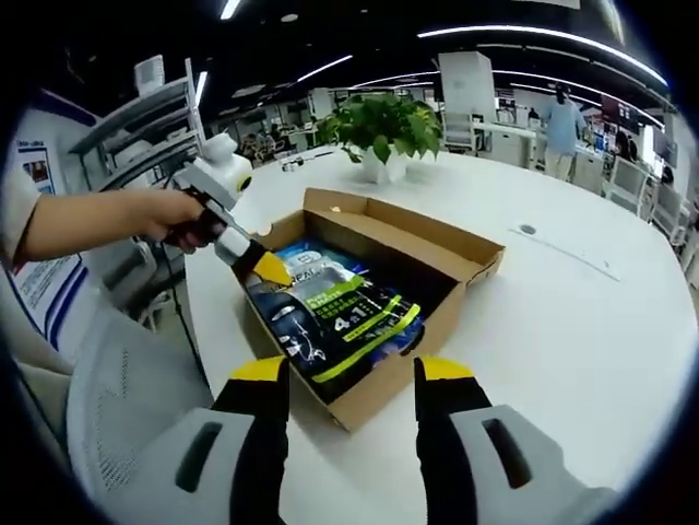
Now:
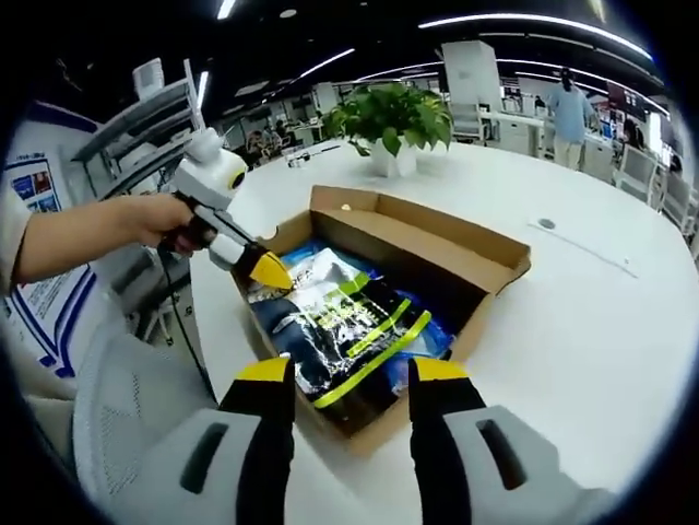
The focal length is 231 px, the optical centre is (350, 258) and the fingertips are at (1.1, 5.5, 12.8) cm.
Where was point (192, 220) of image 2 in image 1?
[202, 214]
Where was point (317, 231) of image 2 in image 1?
[309, 229]
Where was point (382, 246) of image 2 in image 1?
[368, 243]
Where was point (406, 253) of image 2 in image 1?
[390, 248]
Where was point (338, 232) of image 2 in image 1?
[328, 231]
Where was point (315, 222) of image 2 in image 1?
[307, 221]
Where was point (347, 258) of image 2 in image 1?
[335, 254]
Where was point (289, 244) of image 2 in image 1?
[283, 241]
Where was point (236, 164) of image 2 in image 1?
[246, 167]
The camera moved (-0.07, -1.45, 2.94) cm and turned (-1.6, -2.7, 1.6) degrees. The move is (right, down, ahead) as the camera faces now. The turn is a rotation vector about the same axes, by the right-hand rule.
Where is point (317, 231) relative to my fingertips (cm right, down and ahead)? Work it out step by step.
Match in image 1: (309, 229)
Lens distortion: small
Corrected for the turn = (309, 229) rotated by (1.6, 2.7, -1.6) degrees = (319, 224)
Disparity in y = 224 - 231 = -7 px, too small to triangulate
Depth by eye: about 36.7 cm
Right of the camera = (x - centre x) * depth / focal length = (317 - 350) * 36.7 / 231 = -5.2 cm
Down from the camera = (y - centre y) * depth / focal length = (231 - 258) * 36.7 / 231 = -4.3 cm
From the fingertips = (right, down, depth) - fingertips = (-5.2, -4.3, 36.7) - (1.1, 5.5, 12.8) = (-6.3, -9.8, 23.9) cm
Would closing now pinch that exact spot? no
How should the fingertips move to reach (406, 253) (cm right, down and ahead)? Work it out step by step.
Match in image 1: (390, 248)
Lens distortion: small
Corrected for the turn = (390, 248) rotated by (1.6, 2.7, -1.6) degrees = (401, 240)
Disparity in y = 240 - 253 = -13 px
Pixels from centre = 240 - 258 = -18 px
Depth = (focal length * move down - pixels from centre * move ahead) / disparity = (231 * (-1.45) - (-18) * 2.94) / (-13) = (-334.95 - (-52.92)) / (-13) = -282.03 / (-13) = 21.7 cm
Right of the camera = (x - centre x) * depth / focal length = (406 - 350) * 21.7 / 231 = 5.3 cm
Down from the camera = (y - centre y) * depth / focal length = (253 - 258) * 21.7 / 231 = -0.5 cm
From the fingertips = (right, down, depth) - fingertips = (5.3, -0.5, 21.7) - (1.1, 5.5, 12.8) = (4.2, -6.0, 8.9) cm
Would closing now pinch that exact spot? no
